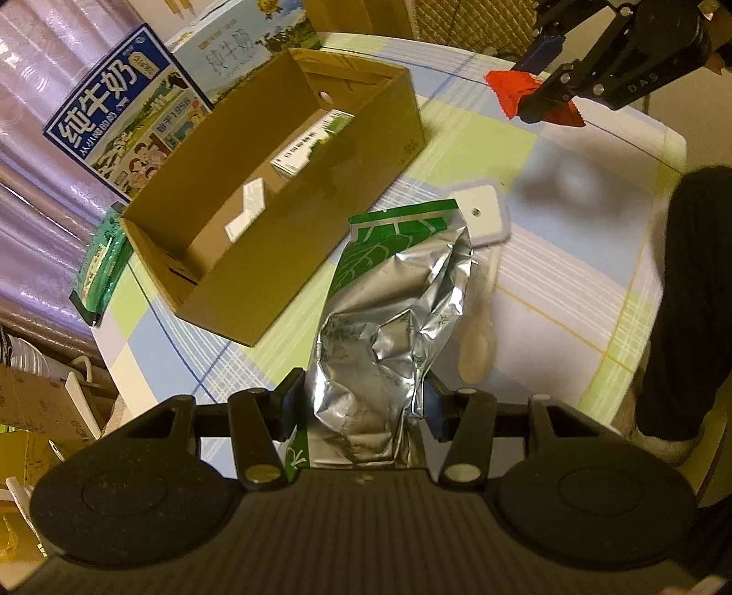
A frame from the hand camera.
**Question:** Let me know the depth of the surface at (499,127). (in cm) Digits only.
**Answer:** 39.4

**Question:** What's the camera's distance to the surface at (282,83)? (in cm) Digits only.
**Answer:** 41.4

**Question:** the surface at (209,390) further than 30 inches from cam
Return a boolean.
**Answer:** False

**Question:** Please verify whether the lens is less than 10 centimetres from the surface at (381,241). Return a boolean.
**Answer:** False

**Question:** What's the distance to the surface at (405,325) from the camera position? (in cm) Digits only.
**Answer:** 13.5

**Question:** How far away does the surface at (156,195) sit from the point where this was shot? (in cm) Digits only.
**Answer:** 37.4

